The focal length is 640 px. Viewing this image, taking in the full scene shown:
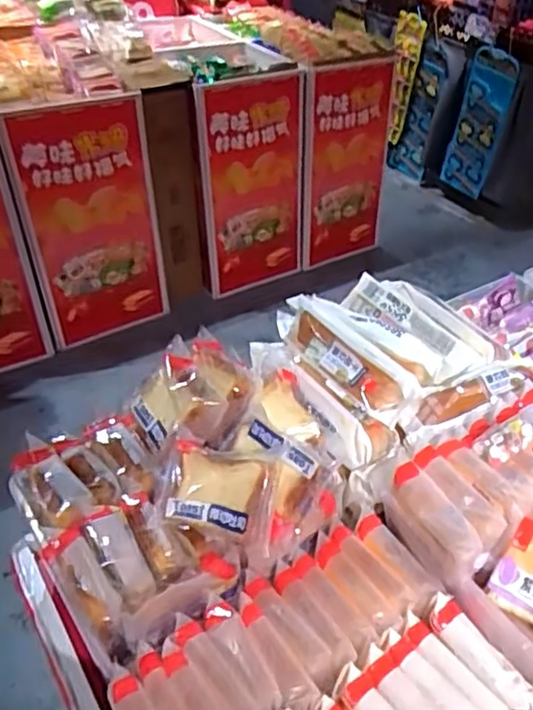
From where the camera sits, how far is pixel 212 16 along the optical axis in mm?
2079

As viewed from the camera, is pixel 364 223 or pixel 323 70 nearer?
pixel 323 70

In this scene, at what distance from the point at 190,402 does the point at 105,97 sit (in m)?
1.20

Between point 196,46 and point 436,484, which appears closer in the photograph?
point 436,484

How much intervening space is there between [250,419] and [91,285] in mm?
1375

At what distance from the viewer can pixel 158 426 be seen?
29.63 inches

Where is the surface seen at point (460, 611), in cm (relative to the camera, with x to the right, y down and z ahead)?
(19.0, 24.9, 59.7)

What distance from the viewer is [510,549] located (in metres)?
0.60

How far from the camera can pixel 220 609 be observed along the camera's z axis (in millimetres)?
628

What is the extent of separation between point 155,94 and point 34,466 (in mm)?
1215

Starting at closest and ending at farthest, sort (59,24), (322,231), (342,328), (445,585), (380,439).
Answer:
(445,585) < (380,439) < (342,328) < (59,24) < (322,231)

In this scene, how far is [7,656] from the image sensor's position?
4.929 ft

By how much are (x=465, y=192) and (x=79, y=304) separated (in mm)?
1703

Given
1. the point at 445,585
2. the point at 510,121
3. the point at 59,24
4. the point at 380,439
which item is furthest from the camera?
the point at 510,121

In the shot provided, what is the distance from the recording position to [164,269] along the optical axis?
2077 millimetres

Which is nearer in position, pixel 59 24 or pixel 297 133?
pixel 59 24

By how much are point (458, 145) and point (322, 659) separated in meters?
2.54

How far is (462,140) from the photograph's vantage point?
267.4cm

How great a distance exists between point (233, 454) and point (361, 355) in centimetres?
21.5

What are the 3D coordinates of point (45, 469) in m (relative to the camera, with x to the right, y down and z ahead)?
(-0.242, 0.129, 0.753)

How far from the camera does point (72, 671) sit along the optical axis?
74.8 centimetres

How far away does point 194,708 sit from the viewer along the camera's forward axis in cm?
55.2

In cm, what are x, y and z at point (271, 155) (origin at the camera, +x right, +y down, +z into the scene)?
(2.7, -60.8, 196.5)
